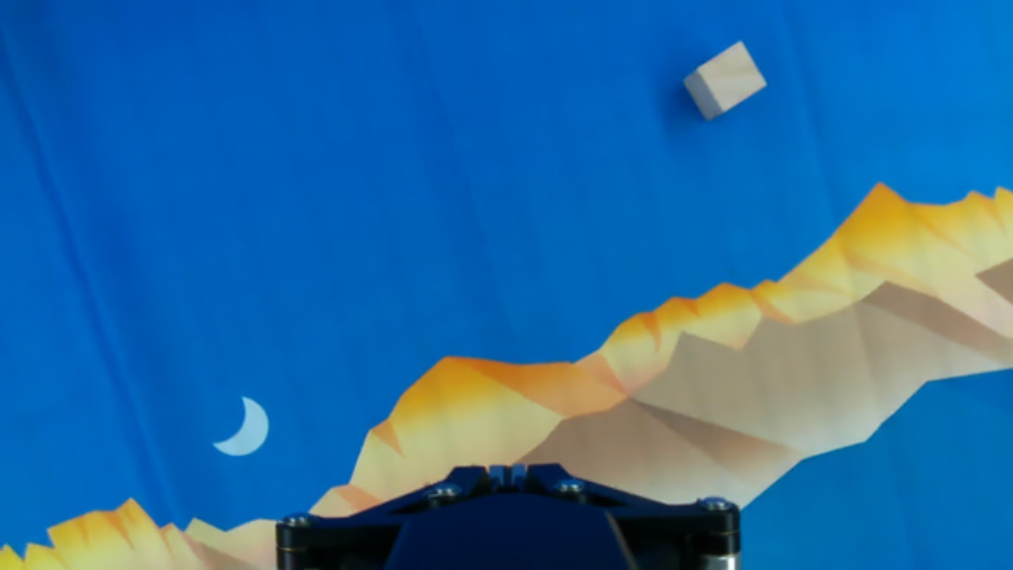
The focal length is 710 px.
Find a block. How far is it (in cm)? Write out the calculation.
Pixel: (725, 79)
Edge pixels: (711, 60), (738, 103)
Apparent size = sqrt((738 - 711)^2 + (103 - 60)^2) = 51 px
Physical size ≈ 3.0 cm
Depth = focal length * physical size / apparent size = 710 * 3.0 / 51 = 41.8 cm
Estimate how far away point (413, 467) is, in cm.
44.9
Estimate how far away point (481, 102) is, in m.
0.443
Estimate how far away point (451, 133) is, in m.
0.443
